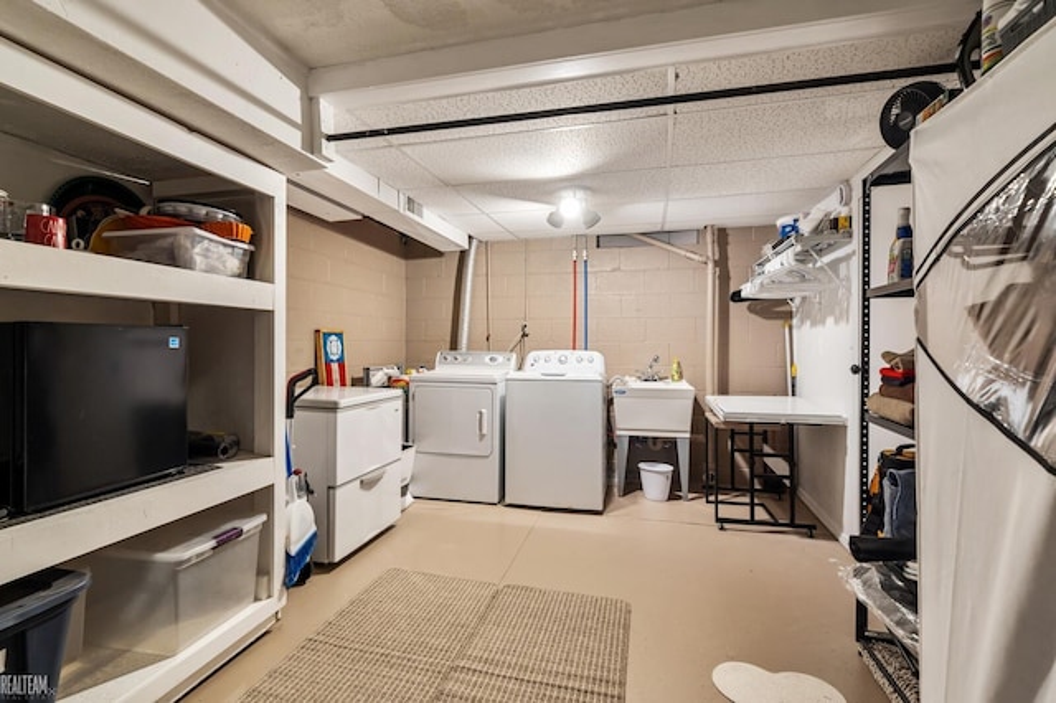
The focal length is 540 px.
Need depth of the plastic bin lid at (183, 545) from the camera.
(1) 47 cm
(2) 385 cm
(3) 95 cm
(4) 191 cm
(4)
Could you estimate how far the metal duct pipe at (467, 294) is from the camera?
(1) 429 cm
(2) 201 cm
(1)
Where along the depth axis is the white washer at (556, 431), counting from the camera?
(1) 193 cm
(2) 346 cm
(2)
